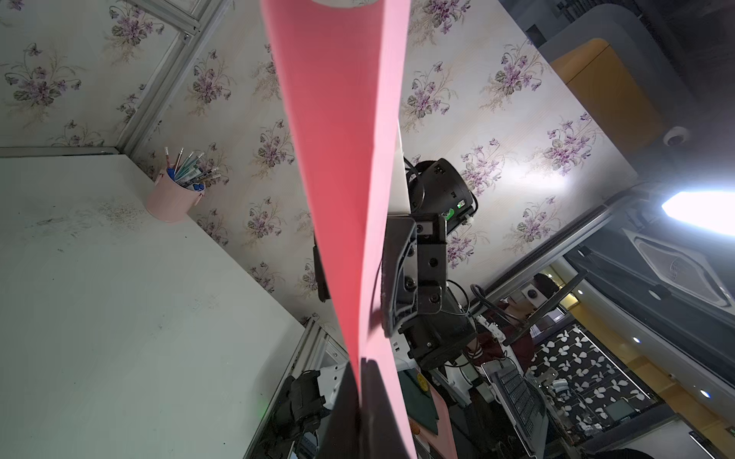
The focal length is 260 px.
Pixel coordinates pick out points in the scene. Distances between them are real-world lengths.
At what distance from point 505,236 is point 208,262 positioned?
0.826 m

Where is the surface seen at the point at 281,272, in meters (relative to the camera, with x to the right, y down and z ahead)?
(-0.264, 0.141, 0.839)

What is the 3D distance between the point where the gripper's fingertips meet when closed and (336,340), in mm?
852

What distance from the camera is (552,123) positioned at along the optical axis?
64.0 cm

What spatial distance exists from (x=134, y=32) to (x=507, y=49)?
0.860 metres

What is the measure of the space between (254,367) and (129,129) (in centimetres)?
71.5

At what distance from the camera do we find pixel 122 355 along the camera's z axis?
441 millimetres

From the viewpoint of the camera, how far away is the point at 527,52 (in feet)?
2.006

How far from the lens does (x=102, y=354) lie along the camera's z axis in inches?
16.63

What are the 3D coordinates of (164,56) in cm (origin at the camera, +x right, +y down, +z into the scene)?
(-51.6, -41.5, 66.8)

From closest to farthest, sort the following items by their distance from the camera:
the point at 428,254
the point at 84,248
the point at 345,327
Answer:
the point at 345,327
the point at 428,254
the point at 84,248

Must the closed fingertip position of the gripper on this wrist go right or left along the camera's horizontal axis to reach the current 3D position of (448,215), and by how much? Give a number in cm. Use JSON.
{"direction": "right", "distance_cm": 9.2}

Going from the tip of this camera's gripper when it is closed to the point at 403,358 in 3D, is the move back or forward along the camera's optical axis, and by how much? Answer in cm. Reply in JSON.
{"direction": "forward", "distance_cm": 41.2}

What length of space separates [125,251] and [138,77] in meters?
0.423

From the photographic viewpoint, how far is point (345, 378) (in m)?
0.083

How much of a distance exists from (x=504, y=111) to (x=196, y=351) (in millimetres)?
878

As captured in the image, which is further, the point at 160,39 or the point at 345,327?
the point at 160,39

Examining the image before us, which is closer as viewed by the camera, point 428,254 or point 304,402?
point 428,254

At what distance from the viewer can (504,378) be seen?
0.632 metres

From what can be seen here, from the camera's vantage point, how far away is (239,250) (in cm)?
83.3

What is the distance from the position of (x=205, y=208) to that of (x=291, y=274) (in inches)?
12.98

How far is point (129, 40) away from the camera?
1.902ft

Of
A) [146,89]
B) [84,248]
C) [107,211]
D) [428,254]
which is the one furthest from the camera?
[146,89]

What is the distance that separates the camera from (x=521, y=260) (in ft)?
2.398

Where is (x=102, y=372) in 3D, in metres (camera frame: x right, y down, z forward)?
(-0.415, 0.218, 0.408)

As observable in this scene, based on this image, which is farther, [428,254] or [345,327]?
[428,254]

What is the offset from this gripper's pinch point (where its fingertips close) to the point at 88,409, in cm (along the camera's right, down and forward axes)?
(-39.8, 19.9, 27.7)
